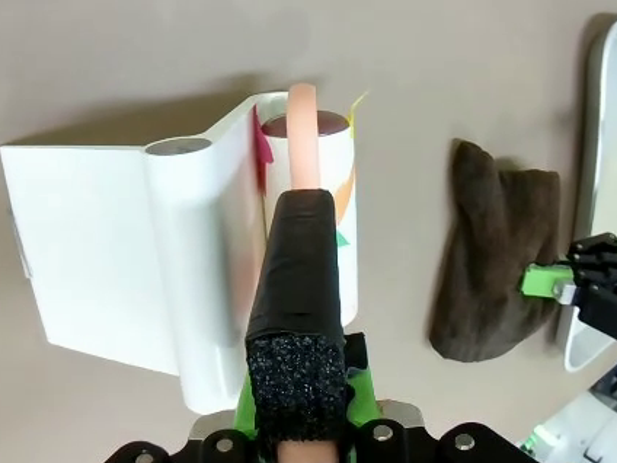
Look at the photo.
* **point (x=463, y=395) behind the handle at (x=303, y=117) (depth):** 26.5 cm
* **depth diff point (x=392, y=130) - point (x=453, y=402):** -14.0 cm
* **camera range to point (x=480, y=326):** 40.3 cm
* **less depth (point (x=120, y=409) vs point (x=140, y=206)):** point (x=140, y=206)
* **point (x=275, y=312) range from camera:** 11.0 cm
